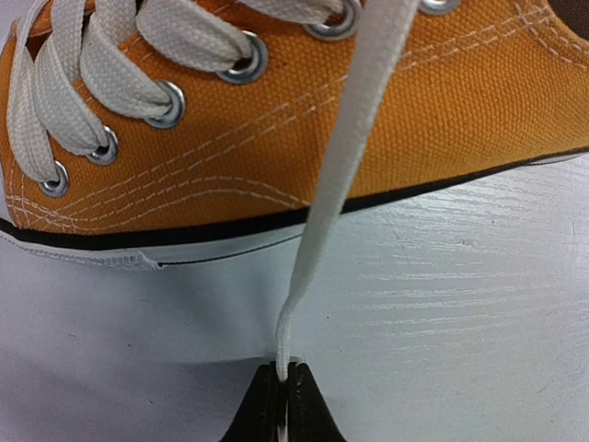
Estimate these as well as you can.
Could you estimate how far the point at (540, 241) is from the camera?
Close to 8.8 centimeters.
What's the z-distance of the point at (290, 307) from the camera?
I'd estimate 9.2 centimeters.
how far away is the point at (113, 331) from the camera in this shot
9.8 centimeters.
